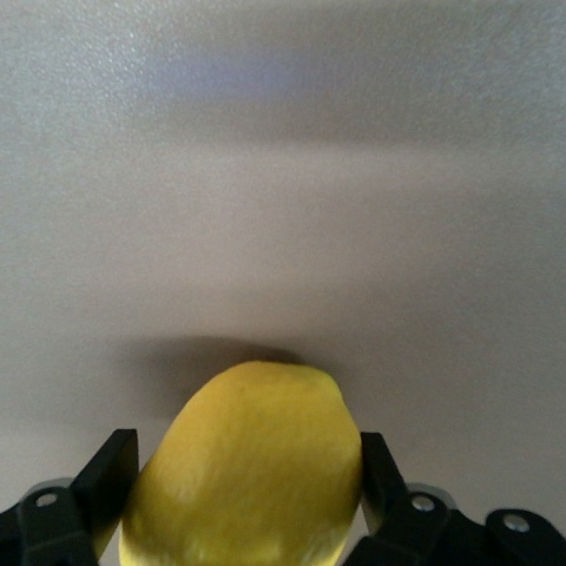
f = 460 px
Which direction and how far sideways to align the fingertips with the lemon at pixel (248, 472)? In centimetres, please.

right: 0.3

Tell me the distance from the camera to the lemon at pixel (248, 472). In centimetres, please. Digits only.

11.4

